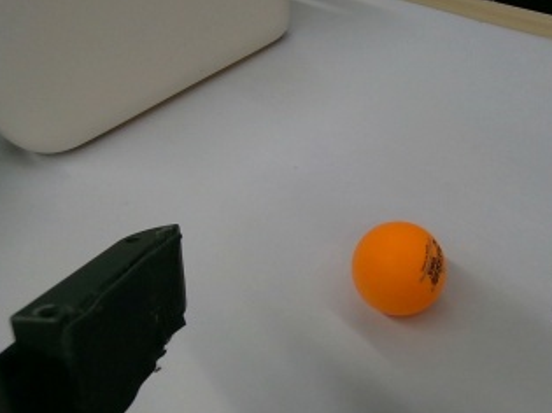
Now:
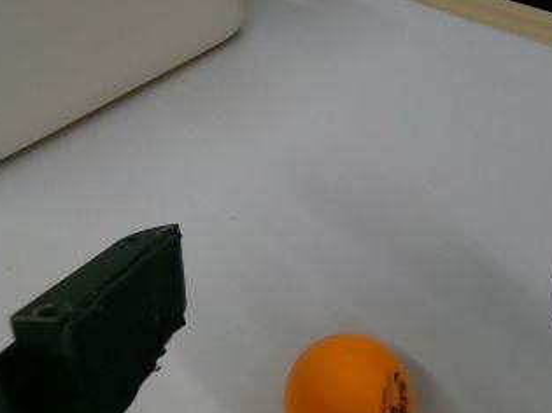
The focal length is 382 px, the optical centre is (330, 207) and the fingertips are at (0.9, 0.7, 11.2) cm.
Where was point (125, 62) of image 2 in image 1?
[202, 53]
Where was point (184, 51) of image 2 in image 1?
[246, 47]
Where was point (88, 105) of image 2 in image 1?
[173, 89]
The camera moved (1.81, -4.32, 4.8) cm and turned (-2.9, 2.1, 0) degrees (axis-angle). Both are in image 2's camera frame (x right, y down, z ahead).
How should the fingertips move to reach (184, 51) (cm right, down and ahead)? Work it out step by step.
In image 1: (246, 47)
Lens distortion: small
Without the rotation = (246, 47) rotated by (2.9, -2.1, 0) degrees = (229, 22)
Shift in x = 229 - 184 = 45 px
Pixels from centre = 229 - 330 = -101 px
Depth = (focal length * move right - pixels from centre * move ahead) / shift = (382 * 1.81 - (-101) * 4.8) / 45 = (691.42 - (-484.8)) / 45 = 1176.22 / 45 = 26.1 cm
Right of the camera = (x - centre x) * depth / focal length = (184 - 330) * 26.1 / 382 = -10.0 cm
Down from the camera = (y - centre y) * depth / focal length = (51 - 207) * 26.1 / 382 = -10.7 cm
Offset = (right, down, depth) - fingertips = (-10.0, -10.7, 26.1) - (0.9, 0.7, 11.2) = (-10.9, -11.4, 14.9) cm
Between the fingers? no
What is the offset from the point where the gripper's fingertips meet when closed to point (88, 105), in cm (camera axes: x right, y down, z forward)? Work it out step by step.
In image 1: (173, 89)
Lens distortion: small
Without the rotation = (173, 89) rotated by (2.9, -2.1, 0) degrees = (153, 65)
Shift in x = 153 - 88 = 65 px
Pixels from centre = 153 - 330 = -177 px
Depth = (focal length * move right - pixels from centre * move ahead) / shift = (382 * 1.81 - (-177) * 4.8) / 65 = (691.42 - (-849.6)) / 65 = 1541.02 / 65 = 23.7 cm
Right of the camera: about -15.2 cm
Down from the camera: about -6.4 cm
Offset = (right, down, depth) - fingertips = (-15.2, -6.4, 23.7) - (0.9, 0.7, 11.2) = (-16.1, -7.1, 12.5) cm
Between the fingers? no
